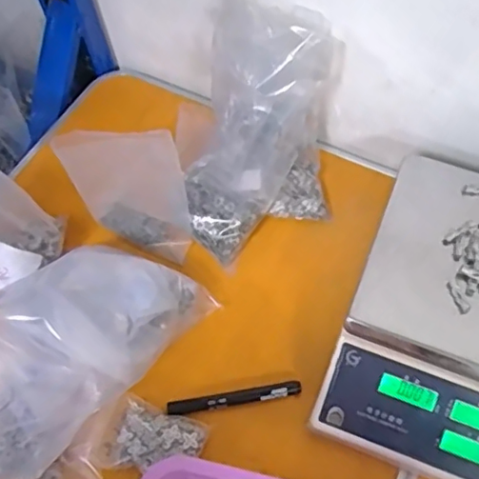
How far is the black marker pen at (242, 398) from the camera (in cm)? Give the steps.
Edge pixels: (166, 410), (301, 387)
Physical size across the line of sight ≈ 14.6 cm
Apparent size = √((301 - 166)² + (410 - 387)²) = 137 px
Focal length ≈ 580 px
Depth = focal length · physical size / apparent size = 580 · 14.6 / 137 = 61.8 cm
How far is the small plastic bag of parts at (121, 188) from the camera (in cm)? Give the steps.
Edge pixels: (53, 152), (178, 153)
Physical size across the line of sight ≈ 14.2 cm
Apparent size = √((178 - 53)² + (153 - 152)²) = 125 px
Depth = focal length · physical size / apparent size = 580 · 14.2 / 125 = 65.9 cm
